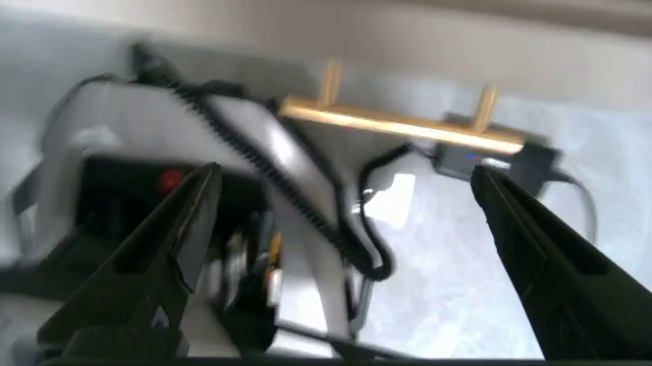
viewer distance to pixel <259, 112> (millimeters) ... 431
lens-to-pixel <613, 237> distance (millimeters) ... 695
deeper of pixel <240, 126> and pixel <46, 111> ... pixel <46, 111>
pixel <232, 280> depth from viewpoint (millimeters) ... 526
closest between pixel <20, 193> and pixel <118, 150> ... pixel <118, 150>
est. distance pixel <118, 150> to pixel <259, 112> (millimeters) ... 230
